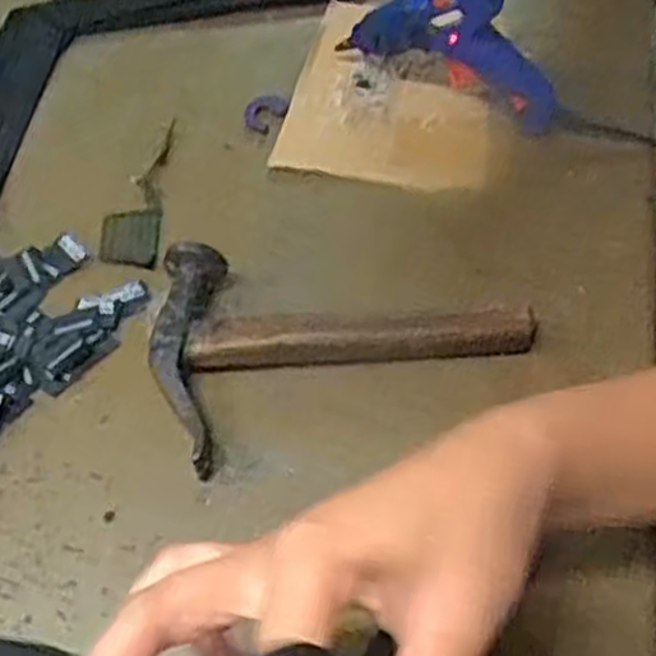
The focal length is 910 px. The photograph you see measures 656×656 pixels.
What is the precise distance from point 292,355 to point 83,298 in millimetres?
121

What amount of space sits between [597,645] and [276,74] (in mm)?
394

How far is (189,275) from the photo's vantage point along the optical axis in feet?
1.55

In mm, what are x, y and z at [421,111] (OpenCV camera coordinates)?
(60, -137, 572)

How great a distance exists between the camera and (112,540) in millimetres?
409

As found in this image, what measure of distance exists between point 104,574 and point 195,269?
15.8 centimetres

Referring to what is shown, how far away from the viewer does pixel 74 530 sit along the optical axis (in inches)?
16.30

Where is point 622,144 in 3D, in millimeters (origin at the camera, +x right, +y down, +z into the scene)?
(178, -111, 542)

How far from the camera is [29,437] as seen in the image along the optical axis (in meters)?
0.44

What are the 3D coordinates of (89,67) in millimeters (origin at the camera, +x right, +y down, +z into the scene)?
(-157, -173, 604)

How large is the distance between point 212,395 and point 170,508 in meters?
0.06

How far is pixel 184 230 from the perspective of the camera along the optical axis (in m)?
0.52

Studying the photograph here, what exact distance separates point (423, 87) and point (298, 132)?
0.09m

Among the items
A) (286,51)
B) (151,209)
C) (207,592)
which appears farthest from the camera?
(286,51)

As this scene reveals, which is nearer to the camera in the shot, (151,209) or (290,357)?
(290,357)

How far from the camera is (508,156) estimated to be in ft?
1.81

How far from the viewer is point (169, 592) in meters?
0.25

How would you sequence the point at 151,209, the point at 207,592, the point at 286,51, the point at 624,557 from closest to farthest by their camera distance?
the point at 207,592 → the point at 624,557 → the point at 151,209 → the point at 286,51

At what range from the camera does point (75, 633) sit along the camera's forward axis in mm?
385

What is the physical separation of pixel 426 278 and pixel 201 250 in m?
0.12

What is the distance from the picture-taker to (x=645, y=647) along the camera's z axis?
374 mm

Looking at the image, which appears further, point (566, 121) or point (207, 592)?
point (566, 121)

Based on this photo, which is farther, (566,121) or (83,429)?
(566,121)
